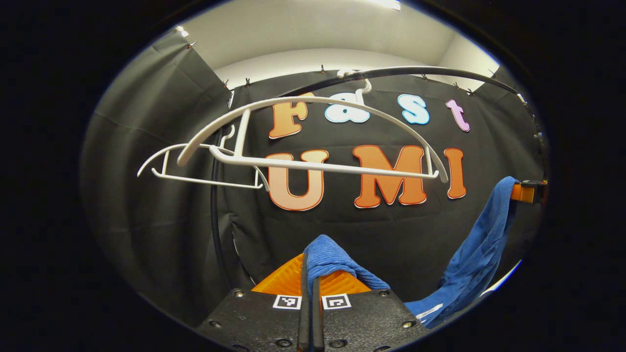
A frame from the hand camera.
<question>Depth estimate for point x=416, y=91, please. (Unit: m) Answer in JSON.</question>
<answer>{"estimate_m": 0.657}</answer>
<question>Estimate the distance between the camera and point x=380, y=153. (Unit: m) Answer in JSON.</question>
<answer>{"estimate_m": 0.641}</answer>
<question>Need depth of point x=415, y=159 from the camera. (Unit: m) Answer in JSON.</question>
<answer>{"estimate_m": 0.600}</answer>
<question>Camera-wise, point x=401, y=192 or point x=245, y=252, which is closer? Answer in JSON.</question>
<answer>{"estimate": "point x=401, y=192"}</answer>
<question>Report the point-to-point distance between point x=415, y=159 and point x=245, y=252. (Unit: m) Answer in JSON.</question>
<answer>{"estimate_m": 1.034}</answer>
<question>Please tell me the depth of point x=315, y=134 as seen from the camera. (Unit: m) Answer in JSON.</question>
<answer>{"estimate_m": 0.724}</answer>
